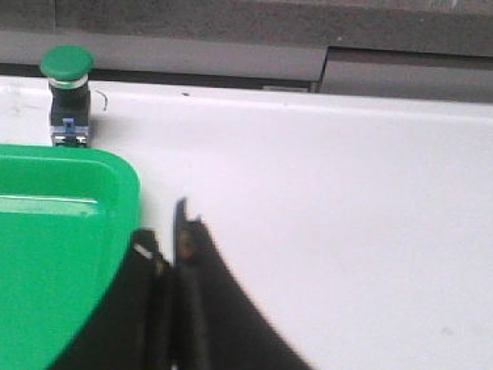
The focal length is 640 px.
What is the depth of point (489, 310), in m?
0.404
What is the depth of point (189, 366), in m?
0.082
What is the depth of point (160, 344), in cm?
8.2
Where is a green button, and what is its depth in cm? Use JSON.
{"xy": [64, 62], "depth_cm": 46.1}
